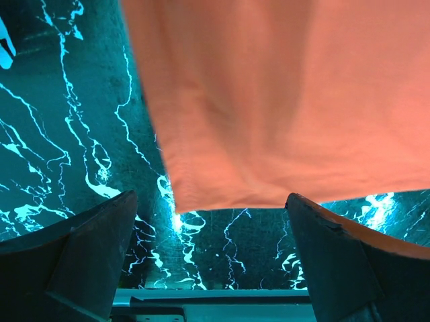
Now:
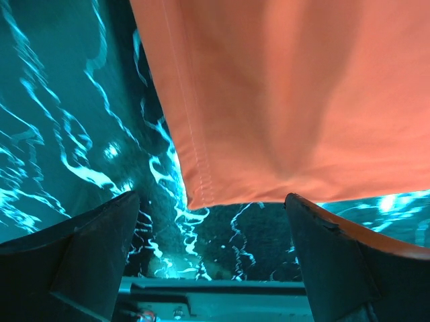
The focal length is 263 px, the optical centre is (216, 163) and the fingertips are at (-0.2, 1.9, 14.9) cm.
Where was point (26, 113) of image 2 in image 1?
[61, 140]
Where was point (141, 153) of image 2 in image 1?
[151, 173]
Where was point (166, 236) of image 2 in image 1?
[167, 246]
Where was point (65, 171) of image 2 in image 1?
[86, 188]
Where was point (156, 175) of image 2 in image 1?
[162, 191]
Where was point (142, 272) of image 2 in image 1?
[142, 284]
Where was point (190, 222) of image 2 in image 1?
[189, 232]
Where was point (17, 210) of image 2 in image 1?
[36, 224]
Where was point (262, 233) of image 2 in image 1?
[250, 241]
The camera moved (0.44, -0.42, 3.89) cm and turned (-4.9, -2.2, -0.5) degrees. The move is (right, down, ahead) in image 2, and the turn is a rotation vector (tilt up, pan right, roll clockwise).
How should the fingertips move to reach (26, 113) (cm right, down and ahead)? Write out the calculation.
Same point in image 1: (61, 140)
Lens distortion: small
With the camera's turn undone = (61, 140) rotated by (4.9, 2.2, 0.5) degrees = (73, 117)
Shift in x = 73 - 26 = 47 px
Pixels from centre = 73 - 216 = -143 px
Depth = (focal length · move right - pixels from centre · move ahead) / shift = (263 · 0.44 - (-143) · 3.89) / 47 = (115.72 - (-556.27)) / 47 = 671.99 / 47 = 14.3 cm
Right of the camera ≈ -10.5 cm
Down from the camera ≈ -2.8 cm
Offset = (right, down, depth) - fingertips = (-10.5, -2.8, 14.3) - (-0.2, 1.9, 14.9) = (-10.3, -4.7, -0.6) cm
Between the fingers? no
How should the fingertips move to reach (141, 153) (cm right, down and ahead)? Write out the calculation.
Same point in image 1: (151, 173)
Lens distortion: small
With the camera's turn undone = (151, 173) rotated by (4.9, 2.2, 0.5) degrees = (162, 150)
Shift in x = 162 - 141 = 21 px
Pixels from centre = 162 - 216 = -54 px
Depth = (focal length · move right - pixels from centre · move ahead) / shift = (263 · 0.44 - (-54) · 3.89) / 21 = (115.72 - (-210.06)) / 21 = 325.78 / 21 = 15.5 cm
Right of the camera = (x - centre x) · depth / focal length = (141 - 216) · 15.5 / 263 = -4.4 cm
Down from the camera = (y - centre y) · depth / focal length = (153 - 163) · 15.5 / 263 = -0.6 cm
Offset = (right, down, depth) - fingertips = (-4.4, -0.6, 15.5) - (-0.2, 1.9, 14.9) = (-4.2, -2.5, 0.6) cm
Between the fingers? no
